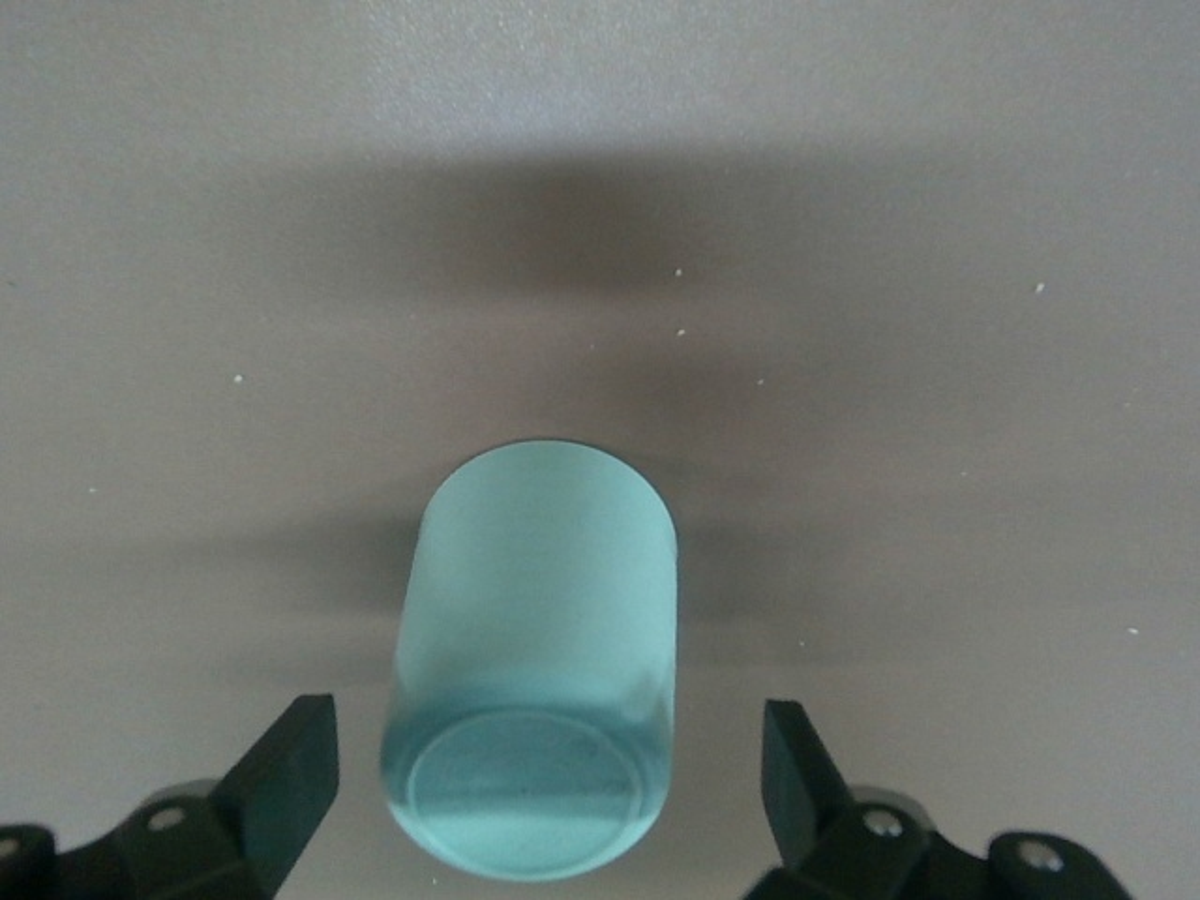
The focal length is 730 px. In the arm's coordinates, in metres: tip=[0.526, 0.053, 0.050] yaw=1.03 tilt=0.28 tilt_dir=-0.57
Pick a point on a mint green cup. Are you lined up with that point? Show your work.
Mint green cup: pixel (531, 717)
Spot straight below the gripper: (556, 717)
Error right in the image ≈ -0.002 m
Error up in the image ≈ 0.026 m
Image right, in the arm's axes = (cos(yaw), sin(yaw)) = (cos(1.03), sin(1.03)) = (0.515, 0.857)
Image up, in the arm's axes = (-sin(yaw), cos(yaw)) = (-0.857, 0.515)
Move = error right · image right + error up · image up = -0.002 · (0.515, 0.857) + 0.026 · (-0.857, 0.515) = (-0.023, 0.012) m
Goal = tip + move = (0.526, 0.053) + (-0.023, 0.012) = (0.503, 0.065) m
Length of the move = √((-0.023)² + 0.012²) = 0.026 m
Lined up (within 0.02 m)? 0.026 ≥ 0.02, so no
